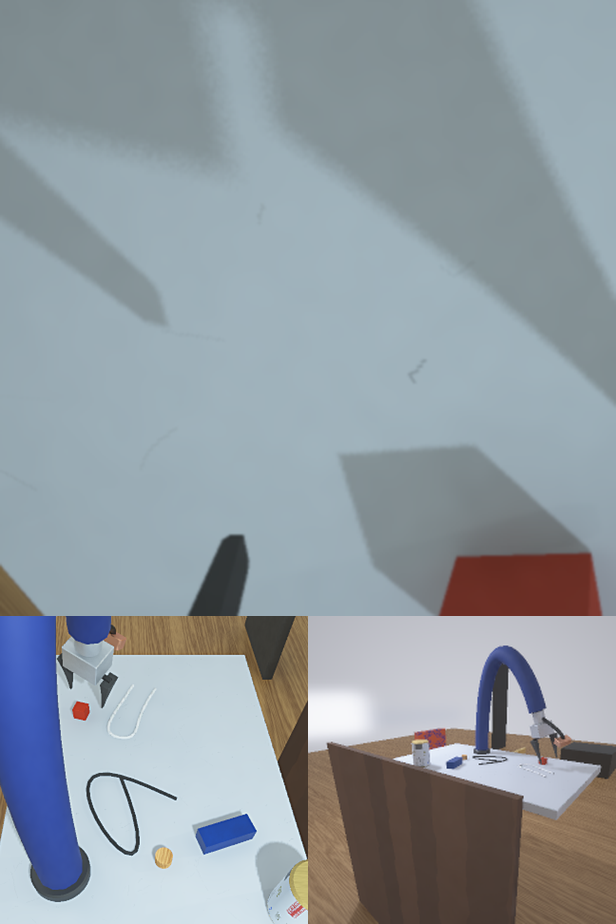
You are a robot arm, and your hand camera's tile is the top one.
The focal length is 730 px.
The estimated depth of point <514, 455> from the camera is 123 millimetres.
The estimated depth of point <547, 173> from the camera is 103 millimetres.
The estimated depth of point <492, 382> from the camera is 120 millimetres.
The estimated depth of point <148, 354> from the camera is 145 millimetres.
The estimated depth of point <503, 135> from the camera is 104 millimetres.
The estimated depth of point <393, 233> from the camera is 117 millimetres.
